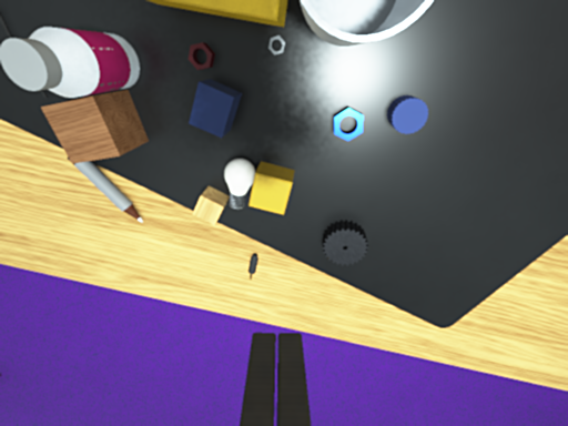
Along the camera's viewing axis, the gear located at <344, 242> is 31.6 cm out.
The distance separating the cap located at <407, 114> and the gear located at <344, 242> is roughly 14.2 cm.
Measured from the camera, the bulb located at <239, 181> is 28.0 cm away.
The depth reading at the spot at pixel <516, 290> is 34.9 cm.
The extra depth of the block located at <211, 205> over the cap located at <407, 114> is 5.7 cm.
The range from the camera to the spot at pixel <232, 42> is 25.1 cm.
